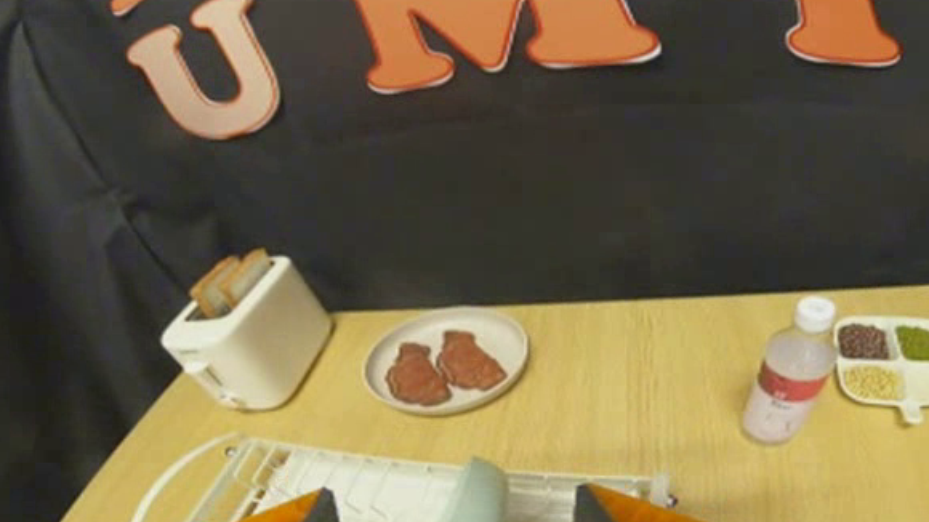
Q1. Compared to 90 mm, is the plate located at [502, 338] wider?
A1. yes

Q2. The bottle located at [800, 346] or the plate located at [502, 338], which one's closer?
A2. bottle

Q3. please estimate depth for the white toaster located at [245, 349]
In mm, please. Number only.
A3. 594

